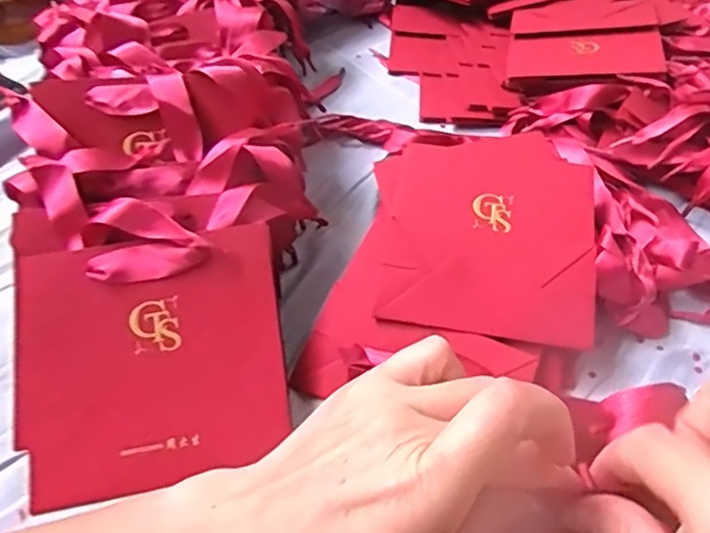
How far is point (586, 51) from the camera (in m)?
0.577
